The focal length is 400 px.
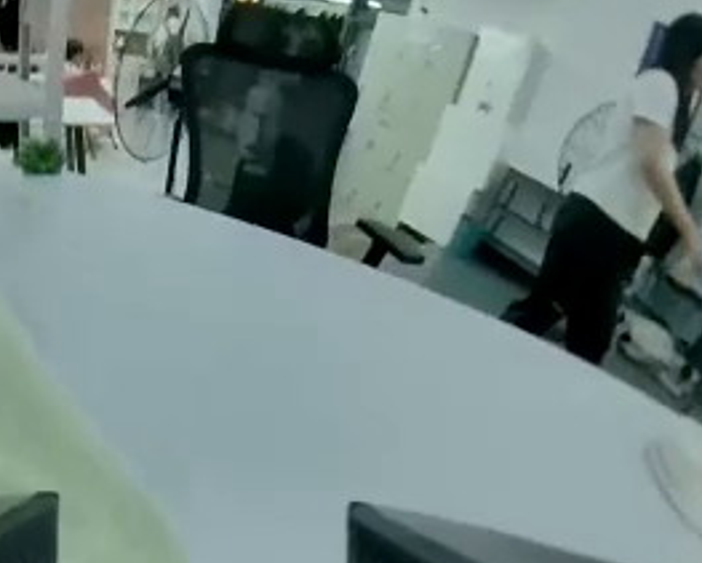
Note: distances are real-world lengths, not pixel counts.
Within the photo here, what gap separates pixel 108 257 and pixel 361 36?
14.951 ft

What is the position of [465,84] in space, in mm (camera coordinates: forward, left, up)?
(3059, -923, 1462)

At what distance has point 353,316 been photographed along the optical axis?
46.6 cm

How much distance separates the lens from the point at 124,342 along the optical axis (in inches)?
11.55

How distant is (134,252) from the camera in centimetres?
41.3

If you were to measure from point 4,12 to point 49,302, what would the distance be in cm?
154.7

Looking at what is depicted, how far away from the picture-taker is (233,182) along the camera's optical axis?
1.101 meters

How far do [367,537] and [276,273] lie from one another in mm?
420

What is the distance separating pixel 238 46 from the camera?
102.2 cm

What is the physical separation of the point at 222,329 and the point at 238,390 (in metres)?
0.077

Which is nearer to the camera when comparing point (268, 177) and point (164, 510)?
point (164, 510)

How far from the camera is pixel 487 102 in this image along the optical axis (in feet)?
9.834

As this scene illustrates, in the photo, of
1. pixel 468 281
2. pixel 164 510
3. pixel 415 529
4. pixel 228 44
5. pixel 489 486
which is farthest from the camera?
pixel 468 281

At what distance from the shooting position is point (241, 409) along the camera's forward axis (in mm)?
289

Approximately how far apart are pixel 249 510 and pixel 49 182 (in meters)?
0.459

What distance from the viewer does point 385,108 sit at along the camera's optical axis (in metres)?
3.417

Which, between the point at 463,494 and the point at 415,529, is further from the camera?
the point at 463,494

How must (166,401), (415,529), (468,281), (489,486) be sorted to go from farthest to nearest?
(468,281)
(489,486)
(166,401)
(415,529)

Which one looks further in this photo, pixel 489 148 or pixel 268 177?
pixel 489 148

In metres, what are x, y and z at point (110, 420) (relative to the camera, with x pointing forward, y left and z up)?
(0.229, 0.158, -0.097)

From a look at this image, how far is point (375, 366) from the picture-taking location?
39.9 centimetres

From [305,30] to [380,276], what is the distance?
88.9cm

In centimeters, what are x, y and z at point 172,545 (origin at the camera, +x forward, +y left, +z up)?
(18.2, 9.0, -15.0)
